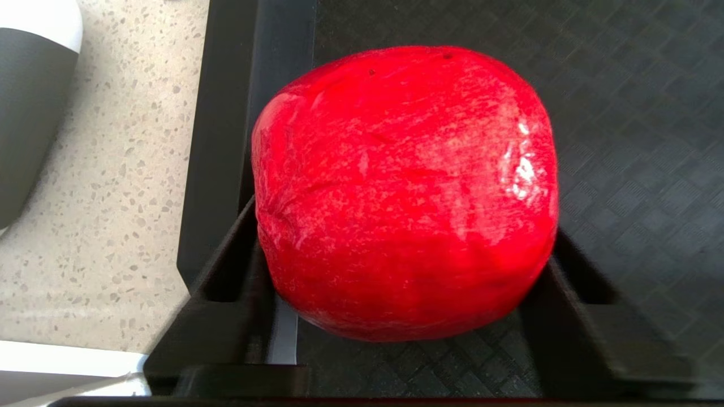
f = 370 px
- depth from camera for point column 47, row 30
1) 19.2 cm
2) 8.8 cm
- 1
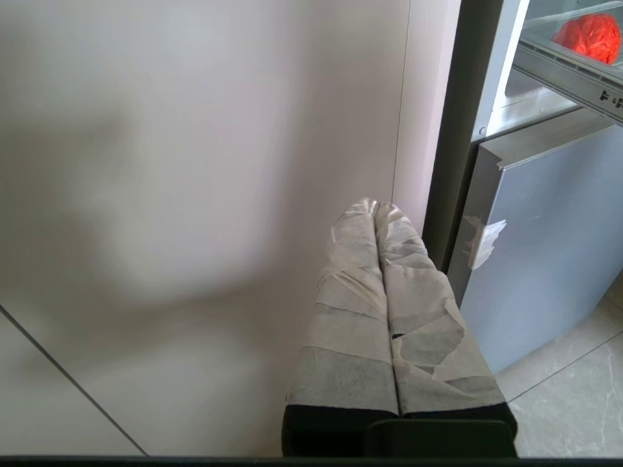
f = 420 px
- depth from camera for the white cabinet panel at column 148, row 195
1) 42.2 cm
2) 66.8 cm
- 1
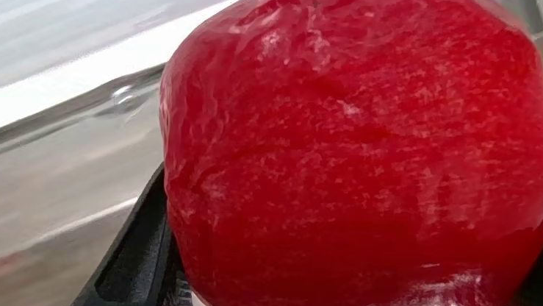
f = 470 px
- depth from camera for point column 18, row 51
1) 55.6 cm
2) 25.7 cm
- 2
